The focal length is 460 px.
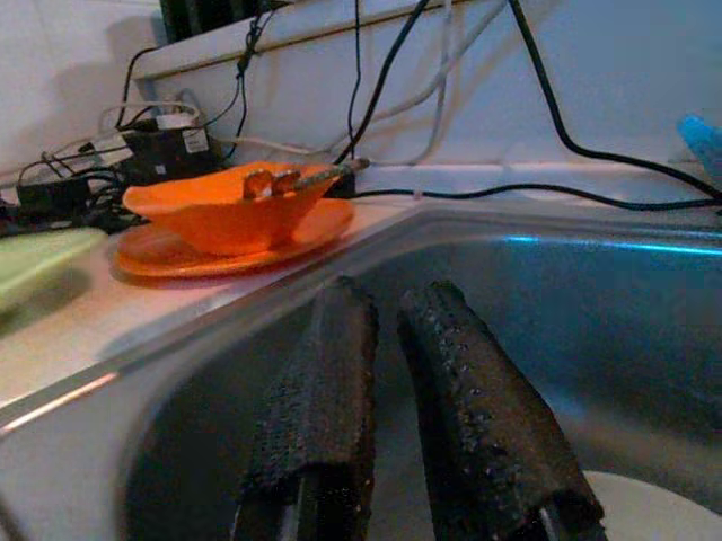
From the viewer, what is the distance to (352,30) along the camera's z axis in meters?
0.476

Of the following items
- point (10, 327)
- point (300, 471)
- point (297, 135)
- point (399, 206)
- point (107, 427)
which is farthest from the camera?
point (297, 135)

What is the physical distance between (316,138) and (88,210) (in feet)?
0.948

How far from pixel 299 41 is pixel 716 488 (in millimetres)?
572

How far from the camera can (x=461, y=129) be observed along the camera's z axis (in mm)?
451

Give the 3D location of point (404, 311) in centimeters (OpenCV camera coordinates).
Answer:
(0.9, 0.9, 9.1)

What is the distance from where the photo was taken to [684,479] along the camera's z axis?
31.4 cm

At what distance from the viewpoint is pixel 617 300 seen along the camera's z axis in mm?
321

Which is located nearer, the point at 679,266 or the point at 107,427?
the point at 107,427

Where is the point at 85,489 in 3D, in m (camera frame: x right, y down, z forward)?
(-0.099, 0.079, 0.160)

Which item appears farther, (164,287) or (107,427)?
(164,287)

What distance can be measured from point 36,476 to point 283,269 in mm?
202

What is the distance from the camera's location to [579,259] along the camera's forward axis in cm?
32.9

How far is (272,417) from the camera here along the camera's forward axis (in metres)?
0.063

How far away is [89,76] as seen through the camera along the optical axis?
0.744m

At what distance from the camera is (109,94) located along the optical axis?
768 mm

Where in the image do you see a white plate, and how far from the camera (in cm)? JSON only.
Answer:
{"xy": [648, 507], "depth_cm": 30.5}

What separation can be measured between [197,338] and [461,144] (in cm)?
32.7
